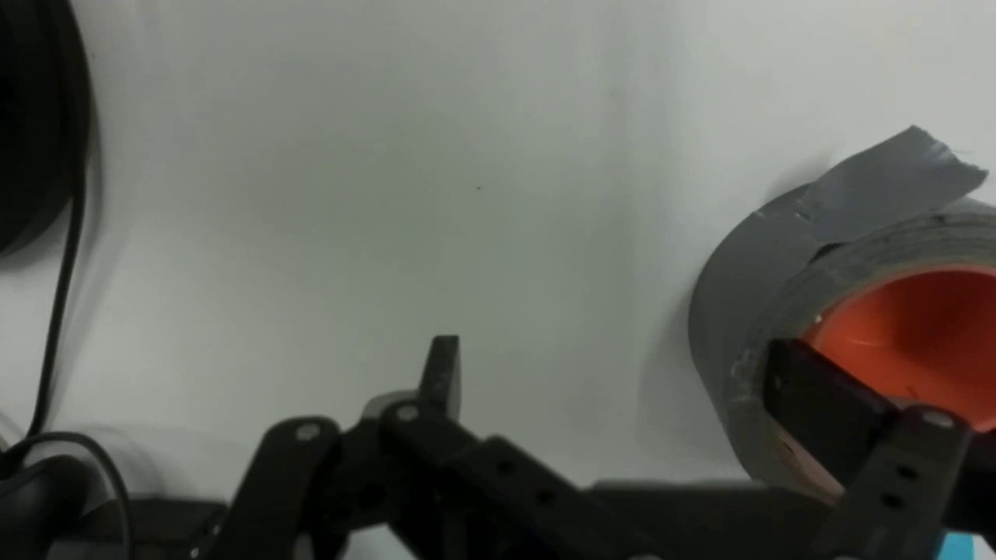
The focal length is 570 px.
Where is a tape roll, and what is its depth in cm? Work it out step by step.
Location: (880, 222)
Edges: (721, 418), (950, 151)
Size in the image = √((950 − 721)² + (418 − 151)²) = 352 px
True size ≈ 9.5 cm
Depth = focal length × true size / size in the image = 570 × 9.5 / 352 = 15.4 cm
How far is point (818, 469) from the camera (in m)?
0.163
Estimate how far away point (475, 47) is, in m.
0.179
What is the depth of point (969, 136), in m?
0.177
